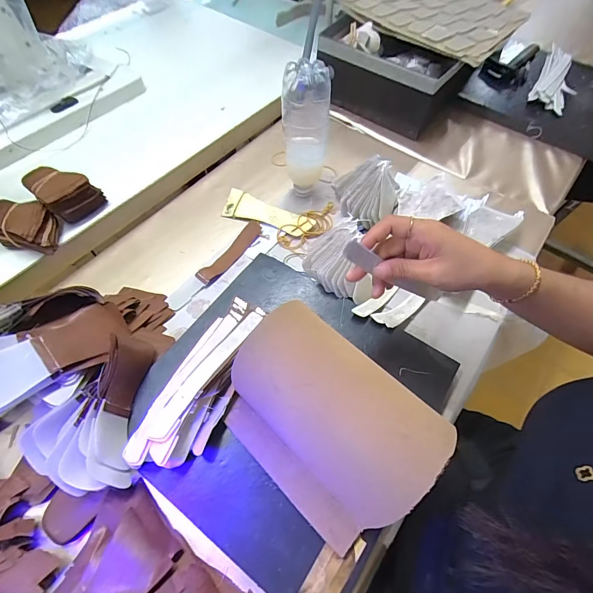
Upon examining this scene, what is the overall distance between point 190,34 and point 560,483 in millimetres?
1220

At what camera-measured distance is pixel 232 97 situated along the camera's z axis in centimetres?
119.4

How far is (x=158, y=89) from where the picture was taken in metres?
1.228

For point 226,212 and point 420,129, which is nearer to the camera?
point 226,212

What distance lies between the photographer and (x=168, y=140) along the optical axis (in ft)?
4.904

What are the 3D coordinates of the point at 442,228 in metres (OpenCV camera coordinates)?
(0.130, -0.060, 0.311)

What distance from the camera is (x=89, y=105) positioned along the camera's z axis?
61.4 cm

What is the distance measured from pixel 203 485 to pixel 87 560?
11.4cm

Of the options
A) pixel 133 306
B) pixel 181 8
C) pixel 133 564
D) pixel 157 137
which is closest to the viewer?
pixel 133 564

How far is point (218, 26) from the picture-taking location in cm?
89.2

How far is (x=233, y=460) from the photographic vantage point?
37.3cm

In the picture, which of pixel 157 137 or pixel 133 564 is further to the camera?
pixel 157 137

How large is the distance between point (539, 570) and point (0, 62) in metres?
0.931

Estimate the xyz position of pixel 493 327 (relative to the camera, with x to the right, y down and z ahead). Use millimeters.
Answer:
(267, 42, 474)

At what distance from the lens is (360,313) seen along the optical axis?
452 mm

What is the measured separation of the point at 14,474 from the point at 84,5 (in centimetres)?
127.2

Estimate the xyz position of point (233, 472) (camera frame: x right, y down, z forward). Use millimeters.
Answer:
(-66, 185, 367)

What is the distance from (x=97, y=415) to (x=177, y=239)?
0.928 feet

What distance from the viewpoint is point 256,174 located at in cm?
61.6

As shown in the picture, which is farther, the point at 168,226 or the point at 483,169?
the point at 483,169

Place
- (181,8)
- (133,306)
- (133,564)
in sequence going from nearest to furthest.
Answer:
(133,564) < (133,306) < (181,8)

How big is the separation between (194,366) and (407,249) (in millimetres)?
253

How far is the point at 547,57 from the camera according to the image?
783 millimetres
